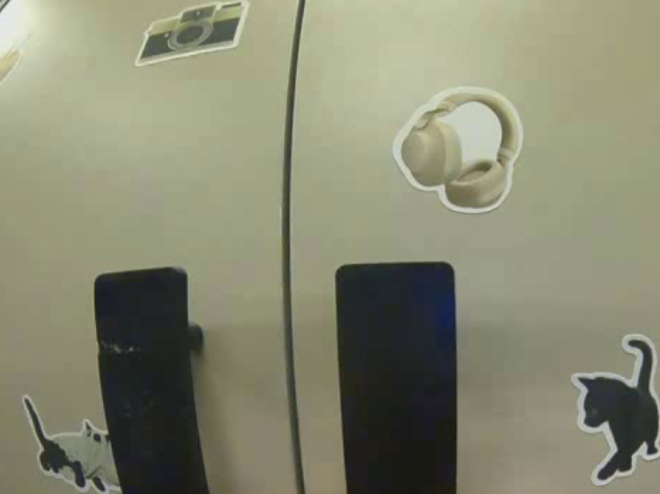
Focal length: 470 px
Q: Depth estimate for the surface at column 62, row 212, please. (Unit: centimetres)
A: 17.8
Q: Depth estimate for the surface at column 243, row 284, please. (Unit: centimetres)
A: 15.8
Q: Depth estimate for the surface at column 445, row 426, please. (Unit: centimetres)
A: 10.3
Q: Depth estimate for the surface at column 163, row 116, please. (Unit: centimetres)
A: 17.7
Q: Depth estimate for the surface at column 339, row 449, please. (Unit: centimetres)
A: 14.1
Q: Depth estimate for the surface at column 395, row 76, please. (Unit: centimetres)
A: 16.5
